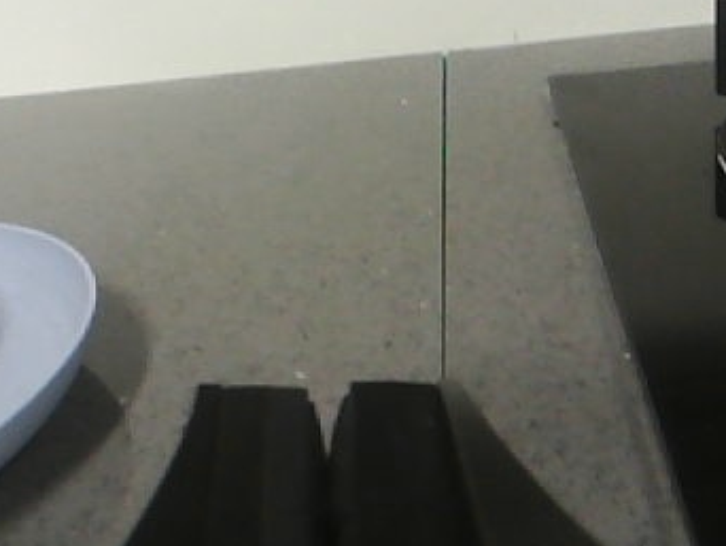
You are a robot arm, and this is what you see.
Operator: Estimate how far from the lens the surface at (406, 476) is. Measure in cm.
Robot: 10.2 cm
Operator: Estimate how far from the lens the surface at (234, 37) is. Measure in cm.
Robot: 71.5 cm
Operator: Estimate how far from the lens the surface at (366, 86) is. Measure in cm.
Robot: 65.4 cm
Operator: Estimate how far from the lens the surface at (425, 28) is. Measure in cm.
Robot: 70.1 cm
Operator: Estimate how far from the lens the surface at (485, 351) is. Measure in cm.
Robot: 35.6 cm
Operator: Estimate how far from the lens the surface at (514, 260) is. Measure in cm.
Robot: 41.2 cm
